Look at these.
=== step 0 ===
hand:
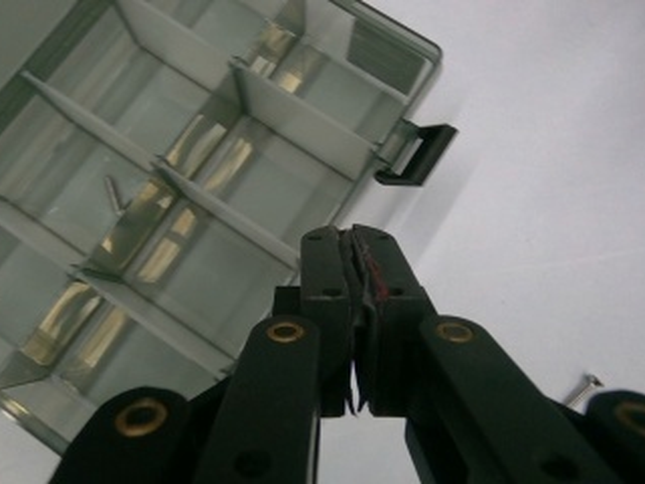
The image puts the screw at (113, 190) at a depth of 19.2 cm.
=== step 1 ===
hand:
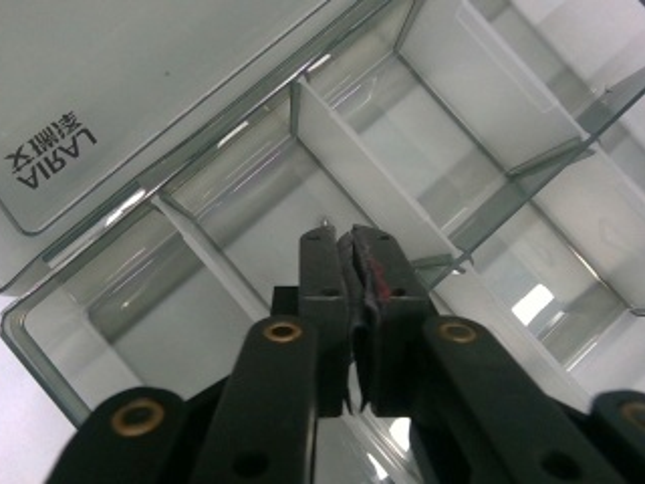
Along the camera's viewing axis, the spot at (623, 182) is 12.0 cm out.
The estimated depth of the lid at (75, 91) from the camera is 14.9 cm.
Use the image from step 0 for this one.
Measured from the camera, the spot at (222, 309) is 18.8 cm away.
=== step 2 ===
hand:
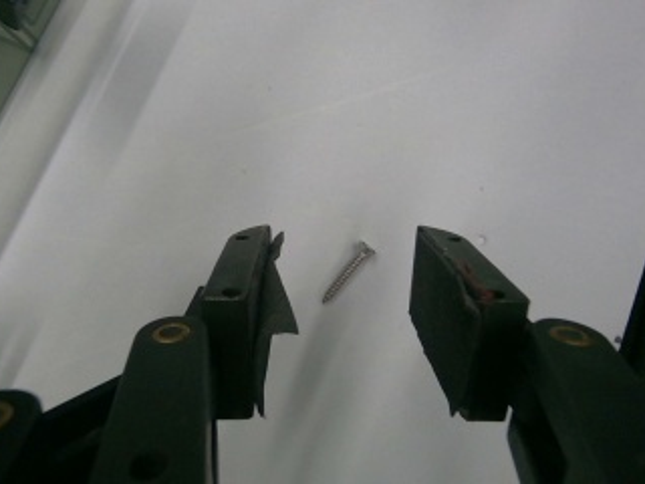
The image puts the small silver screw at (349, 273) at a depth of 14.9 cm.
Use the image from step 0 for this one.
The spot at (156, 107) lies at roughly 20.1 cm from the camera.
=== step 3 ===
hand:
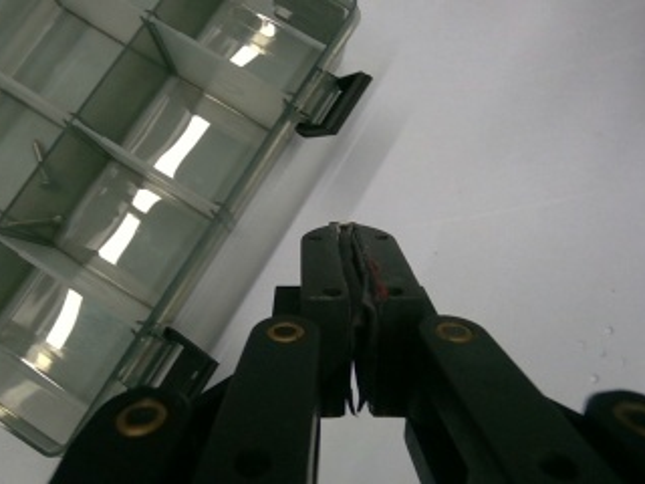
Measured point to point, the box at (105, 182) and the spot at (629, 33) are 26.3 cm apart.
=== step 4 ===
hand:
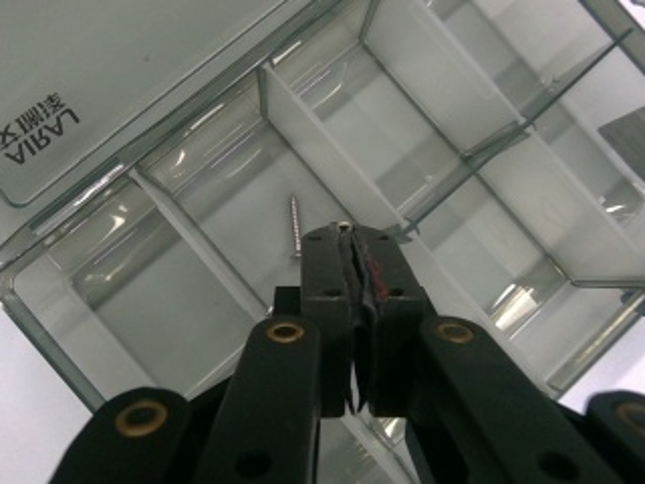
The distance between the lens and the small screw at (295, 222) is 16.2 cm.
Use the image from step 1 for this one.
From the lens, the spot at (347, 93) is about 15.7 cm away.
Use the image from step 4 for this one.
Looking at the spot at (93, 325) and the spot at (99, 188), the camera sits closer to the spot at (99, 188).
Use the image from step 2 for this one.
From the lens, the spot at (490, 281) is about 8.0 cm away.
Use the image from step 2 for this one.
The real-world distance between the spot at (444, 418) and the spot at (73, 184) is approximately 14.8 cm.
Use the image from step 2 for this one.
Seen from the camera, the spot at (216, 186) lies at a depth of 14.9 cm.
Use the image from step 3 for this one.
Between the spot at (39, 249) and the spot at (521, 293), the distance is 20.3 cm.
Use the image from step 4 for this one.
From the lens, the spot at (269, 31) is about 16.6 cm away.
